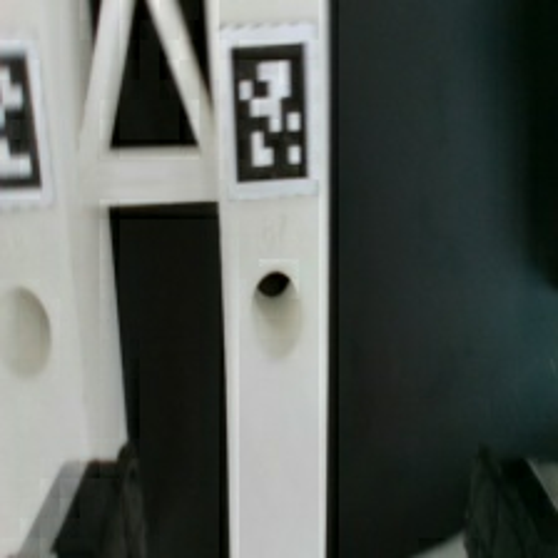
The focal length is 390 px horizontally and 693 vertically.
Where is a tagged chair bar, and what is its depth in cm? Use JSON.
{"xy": [270, 374], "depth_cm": 11.9}
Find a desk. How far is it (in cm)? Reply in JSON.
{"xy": [424, 250], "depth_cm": 14.6}
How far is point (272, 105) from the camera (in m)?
0.11
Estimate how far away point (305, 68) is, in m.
0.10
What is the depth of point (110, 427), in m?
0.13
